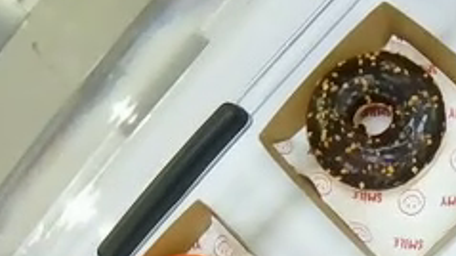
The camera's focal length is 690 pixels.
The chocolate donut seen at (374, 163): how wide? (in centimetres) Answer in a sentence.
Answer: The chocolate donut seen at (374, 163) has a width of 9.0 centimetres.
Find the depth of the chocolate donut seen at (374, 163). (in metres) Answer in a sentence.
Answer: Measured from the camera, the chocolate donut seen at (374, 163) is 0.443 metres away.
